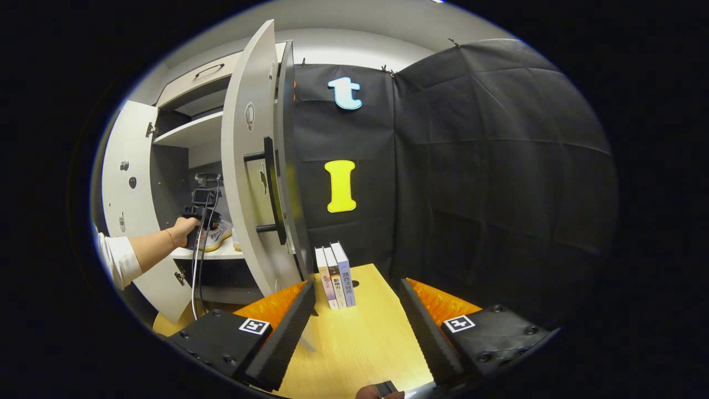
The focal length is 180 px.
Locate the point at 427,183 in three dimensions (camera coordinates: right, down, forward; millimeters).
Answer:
(381, -121, 876)

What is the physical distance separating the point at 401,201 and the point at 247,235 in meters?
1.022

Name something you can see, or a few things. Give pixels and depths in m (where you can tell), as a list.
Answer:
- wooden floor [360, 338]: 0.409 m
- dark bar handle [271, 188]

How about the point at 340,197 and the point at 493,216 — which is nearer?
the point at 493,216

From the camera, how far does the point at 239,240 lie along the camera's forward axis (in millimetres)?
162

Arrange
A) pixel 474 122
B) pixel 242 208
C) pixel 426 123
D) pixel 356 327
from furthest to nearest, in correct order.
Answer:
1. pixel 426 123
2. pixel 474 122
3. pixel 356 327
4. pixel 242 208

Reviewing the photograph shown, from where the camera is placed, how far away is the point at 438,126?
734 millimetres

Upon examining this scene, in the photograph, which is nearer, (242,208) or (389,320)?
(242,208)

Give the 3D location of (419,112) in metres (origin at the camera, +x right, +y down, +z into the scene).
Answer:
(0.358, -0.581, 0.826)

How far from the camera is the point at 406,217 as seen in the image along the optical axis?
107.4 centimetres

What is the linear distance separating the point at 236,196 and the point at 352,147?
0.910 m

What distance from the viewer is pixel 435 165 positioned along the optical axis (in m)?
0.807

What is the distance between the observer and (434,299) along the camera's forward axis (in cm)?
9.7

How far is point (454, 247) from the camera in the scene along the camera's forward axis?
75.1cm

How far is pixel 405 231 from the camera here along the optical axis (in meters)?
1.089

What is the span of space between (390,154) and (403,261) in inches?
32.25

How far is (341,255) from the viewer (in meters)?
0.609

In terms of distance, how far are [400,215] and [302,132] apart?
823 mm
